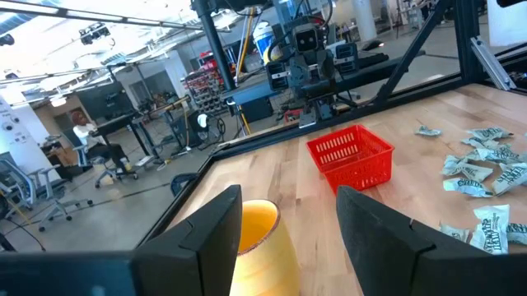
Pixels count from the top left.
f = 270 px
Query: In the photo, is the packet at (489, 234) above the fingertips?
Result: No.
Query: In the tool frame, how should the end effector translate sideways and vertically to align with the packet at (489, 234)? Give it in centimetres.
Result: To center the packet at (489, 234) on the tool axis, the gripper moves 18.5 cm right and 9.2 cm down.
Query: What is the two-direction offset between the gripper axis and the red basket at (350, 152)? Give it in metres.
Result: It's 0.127 m right and 0.096 m down in the gripper's frame.
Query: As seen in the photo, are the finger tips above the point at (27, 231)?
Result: Yes.
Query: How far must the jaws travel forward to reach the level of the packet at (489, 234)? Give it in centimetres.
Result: About 9.6 cm along the axis.
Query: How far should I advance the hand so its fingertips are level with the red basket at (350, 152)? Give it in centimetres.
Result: Estimated 31.5 cm.
